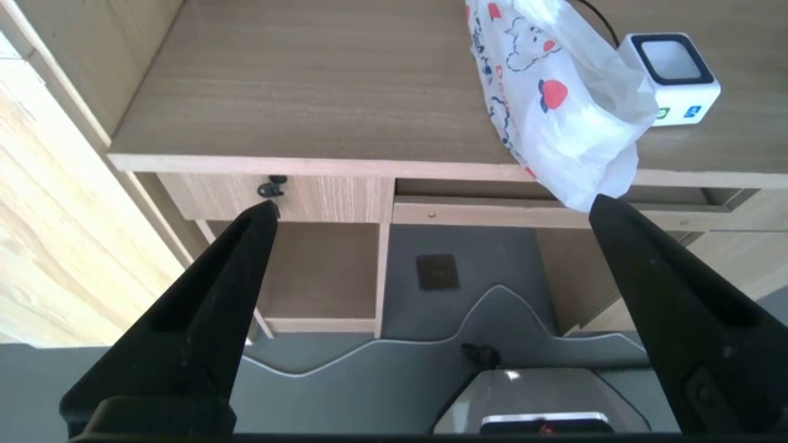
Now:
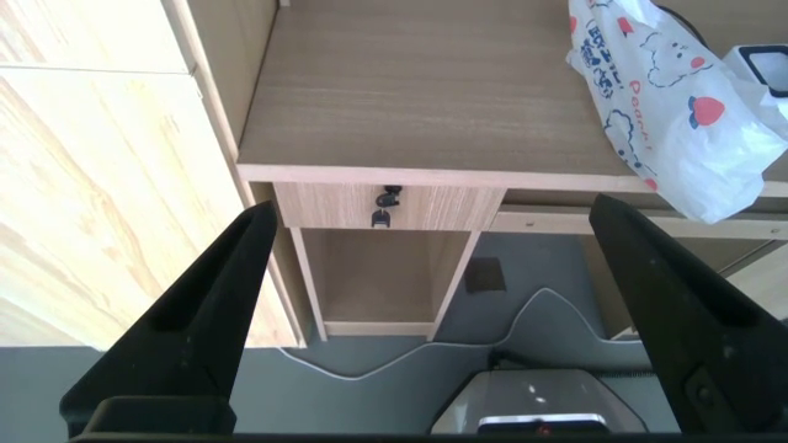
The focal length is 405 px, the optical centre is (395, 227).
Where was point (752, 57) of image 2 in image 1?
[645, 45]
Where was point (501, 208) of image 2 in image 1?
[397, 199]
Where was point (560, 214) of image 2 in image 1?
[459, 205]
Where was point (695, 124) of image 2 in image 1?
[545, 108]
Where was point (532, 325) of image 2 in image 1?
[483, 322]
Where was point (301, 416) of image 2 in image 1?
[242, 413]
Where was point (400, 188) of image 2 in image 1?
[286, 178]
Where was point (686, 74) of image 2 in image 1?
[538, 57]
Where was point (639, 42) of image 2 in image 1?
[506, 27]
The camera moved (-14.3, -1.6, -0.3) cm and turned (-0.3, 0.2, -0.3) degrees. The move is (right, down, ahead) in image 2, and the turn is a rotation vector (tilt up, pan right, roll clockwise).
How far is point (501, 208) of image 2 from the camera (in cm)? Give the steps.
Match in image 1: (397, 199)
Lens distortion: small
With the camera's turn undone = (397, 199) rotated by (0.3, -0.2, 0.3) degrees = (396, 197)
Disparity in x = 396 - 501 = -105 px
Pixels from centre = 396 - 395 = 1 px
Depth = (focal length * move right - pixels from centre * move ahead) / disparity = (405 * (-14.3) - 1 * (-0.3)) / (-105) = (-5791.5 - (-0.3)) / (-105) = -5791.2 / (-105) = 55.2 cm
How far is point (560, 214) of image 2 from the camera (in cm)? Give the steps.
Match in image 1: (459, 205)
Lens distortion: small
With the camera's turn undone = (459, 205) rotated by (0.3, -0.2, 0.3) degrees = (458, 203)
Disparity in x = 458 - 560 = -102 px
Pixels from centre = 458 - 395 = 63 px
Depth = (focal length * move right - pixels from centre * move ahead) / disparity = (405 * (-14.3) - 63 * (-0.3)) / (-102) = (-5791.5 - (-18.9)) / (-102) = -5772.6 / (-102) = 56.6 cm
